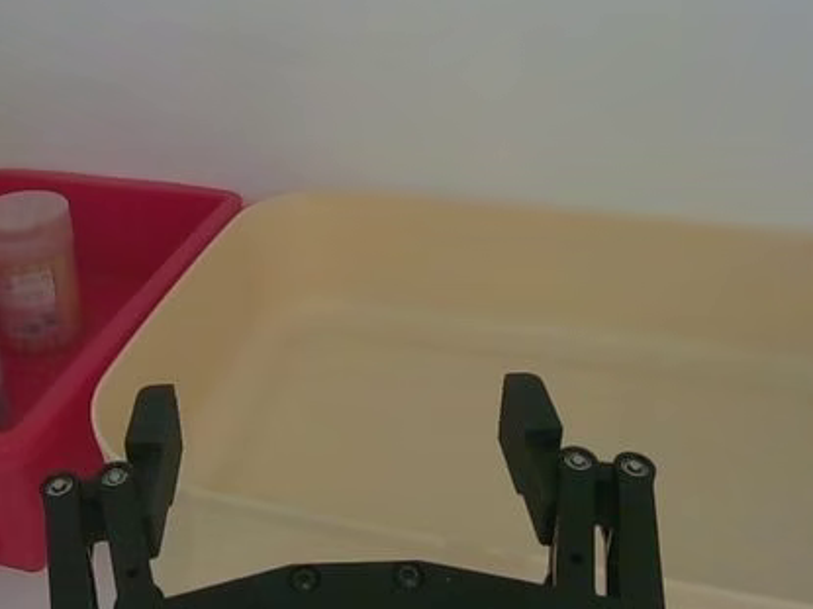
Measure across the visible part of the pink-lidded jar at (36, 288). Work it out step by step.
Real span ≈ 8.9 cm
Opposite edges: (17, 191), (48, 349)
Span in the image = √((48 - 17)² + (349 - 191)²) = 161 px
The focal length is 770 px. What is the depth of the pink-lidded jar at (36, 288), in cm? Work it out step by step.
Depth = focal length × real span / span in the image = 770 × 8.9 / 161 = 42.6 cm
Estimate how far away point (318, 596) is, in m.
0.11
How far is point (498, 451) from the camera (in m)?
0.37
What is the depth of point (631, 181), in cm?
41.3
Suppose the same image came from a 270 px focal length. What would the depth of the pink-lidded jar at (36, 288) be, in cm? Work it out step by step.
Depth = focal length × real span / span in the image = 270 × 8.9 / 161 = 14.9 cm
